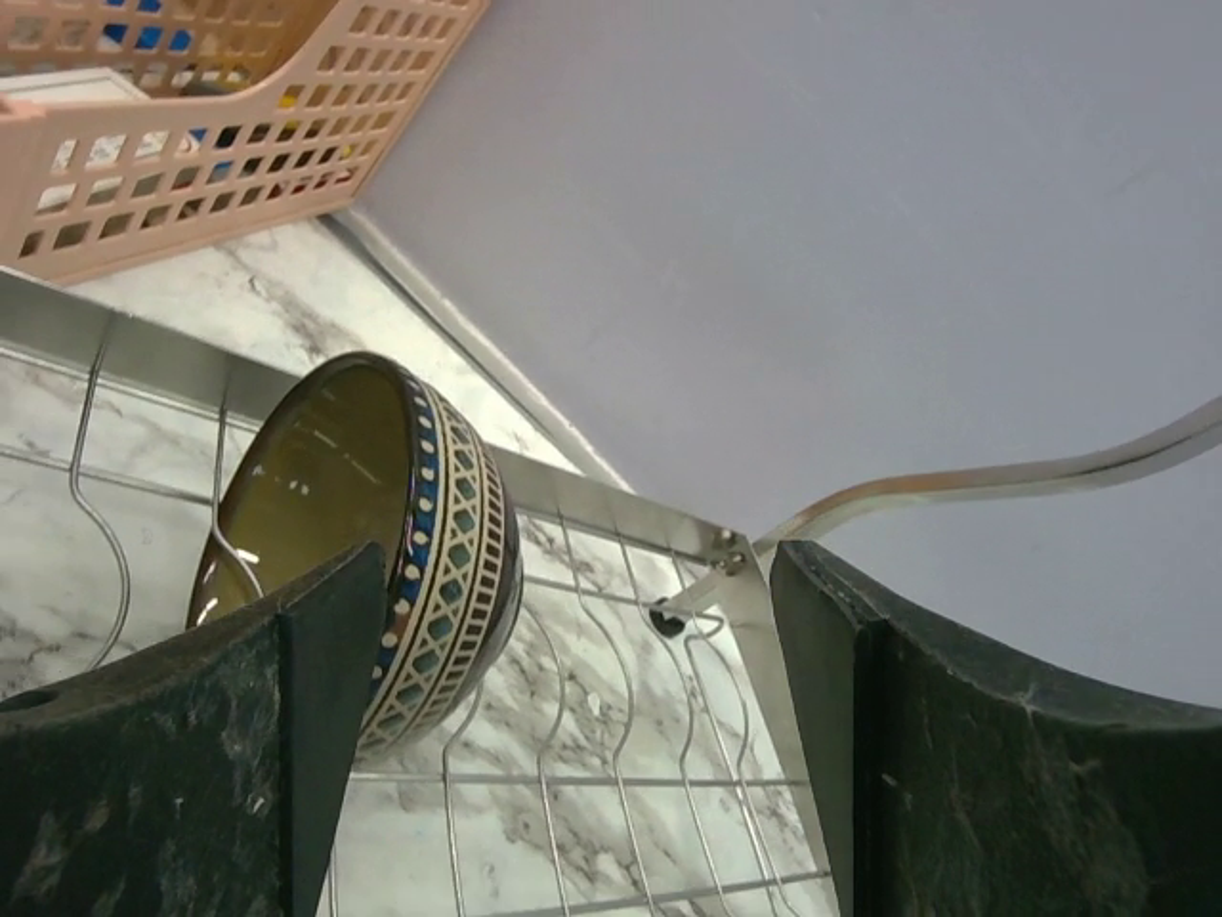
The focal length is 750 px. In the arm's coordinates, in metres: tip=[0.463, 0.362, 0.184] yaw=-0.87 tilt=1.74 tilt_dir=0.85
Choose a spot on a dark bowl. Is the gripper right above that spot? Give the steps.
Dark bowl: pixel (363, 457)
Where the gripper would land: (466, 655)
Offset right in the image ≈ -0.032 m
Offset up in the image ≈ 0.072 m
Image right, in the arm's axes = (cos(yaw), sin(yaw)) = (cos(-0.87), sin(-0.87)) = (0.645, -0.764)
Image up, in the arm's axes = (-sin(yaw), cos(yaw)) = (0.764, 0.645)
Move = offset right × image right + offset up × image up = -0.032 × (0.645, -0.764) + 0.072 × (0.764, 0.645) = (0.034, 0.071) m
New position = tip + move = (0.463, 0.362) + (0.034, 0.071) = (0.497, 0.433) m
Distance to move = √(0.034² + 0.071²) = 0.079 m
Lined up (within 0.02 m)? 0.079 ≥ 0.02, so no
